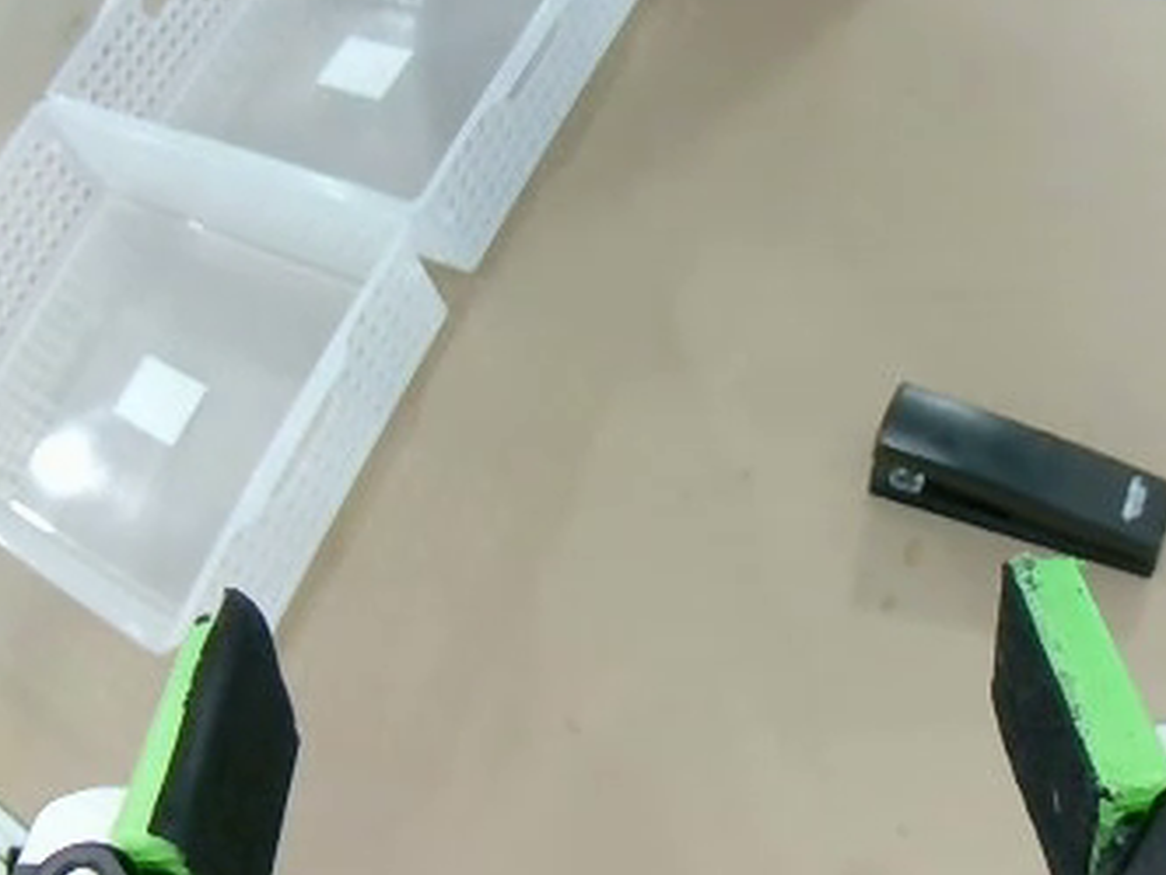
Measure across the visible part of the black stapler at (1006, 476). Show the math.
Real size ~ 11.1 cm
Edges: (877, 434), (1163, 529)
Size in the image = sqrt((1163 - 877)**2 + (529 - 434)**2) = 301 px
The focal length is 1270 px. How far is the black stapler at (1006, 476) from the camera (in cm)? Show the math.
Depth = focal length * real size / size in the image = 1270 * 11.1 / 301 = 46.8 cm
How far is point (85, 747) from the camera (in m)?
0.52
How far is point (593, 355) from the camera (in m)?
0.57
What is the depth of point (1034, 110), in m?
0.58
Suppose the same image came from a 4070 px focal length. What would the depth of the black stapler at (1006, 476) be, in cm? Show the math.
Depth = focal length * real size / size in the image = 4070 * 11.1 / 301 = 150.1 cm
